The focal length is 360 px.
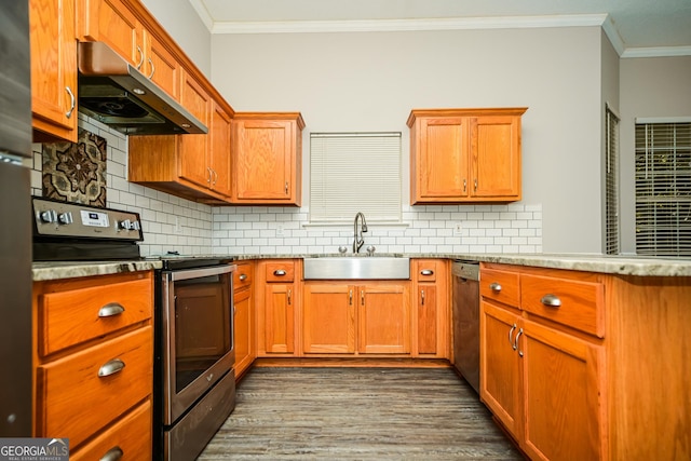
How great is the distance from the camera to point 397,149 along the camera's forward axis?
3.58 m

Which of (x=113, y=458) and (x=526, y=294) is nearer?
(x=113, y=458)

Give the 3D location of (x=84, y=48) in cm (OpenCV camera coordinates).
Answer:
(-104, -72, 142)

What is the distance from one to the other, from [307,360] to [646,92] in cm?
441

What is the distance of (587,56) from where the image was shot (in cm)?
348

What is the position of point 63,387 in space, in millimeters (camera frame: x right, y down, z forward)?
(-761, 422, 964)

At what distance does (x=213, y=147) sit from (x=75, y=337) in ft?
6.57

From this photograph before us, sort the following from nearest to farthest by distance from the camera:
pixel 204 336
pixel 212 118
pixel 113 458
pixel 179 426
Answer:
1. pixel 113 458
2. pixel 179 426
3. pixel 204 336
4. pixel 212 118

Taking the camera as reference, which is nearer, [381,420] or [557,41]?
[381,420]

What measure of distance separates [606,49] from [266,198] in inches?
144

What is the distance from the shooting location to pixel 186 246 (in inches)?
117

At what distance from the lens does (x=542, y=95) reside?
3.49 metres

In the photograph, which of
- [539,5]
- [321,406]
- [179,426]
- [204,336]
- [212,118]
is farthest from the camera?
[539,5]

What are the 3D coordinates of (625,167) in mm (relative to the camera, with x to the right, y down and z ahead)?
(2994, -669, 3820)

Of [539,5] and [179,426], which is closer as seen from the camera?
[179,426]

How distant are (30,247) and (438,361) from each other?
109 inches

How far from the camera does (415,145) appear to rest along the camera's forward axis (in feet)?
10.8

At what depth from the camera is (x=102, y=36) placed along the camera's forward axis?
155 cm

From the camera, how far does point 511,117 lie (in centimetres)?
314

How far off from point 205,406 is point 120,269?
910 mm

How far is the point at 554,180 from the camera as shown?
136 inches

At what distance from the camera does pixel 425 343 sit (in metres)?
2.87

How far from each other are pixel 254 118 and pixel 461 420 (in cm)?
281
